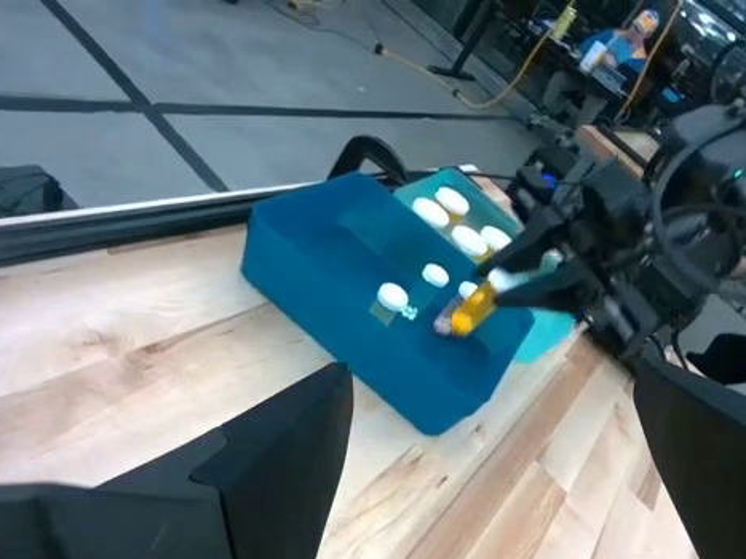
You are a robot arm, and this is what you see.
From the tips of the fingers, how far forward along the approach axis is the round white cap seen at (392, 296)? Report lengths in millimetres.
335
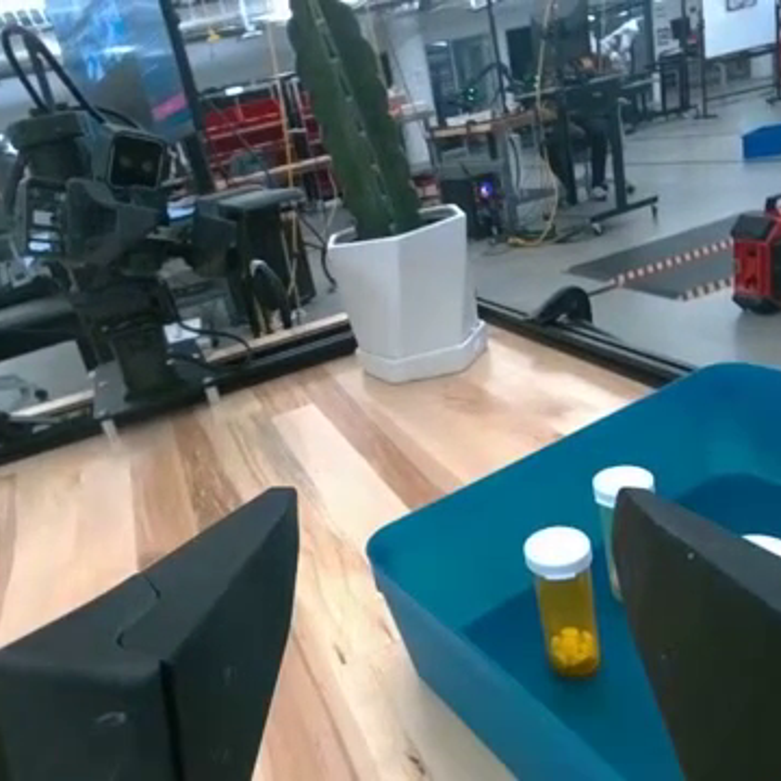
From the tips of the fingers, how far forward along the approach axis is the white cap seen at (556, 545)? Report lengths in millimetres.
150
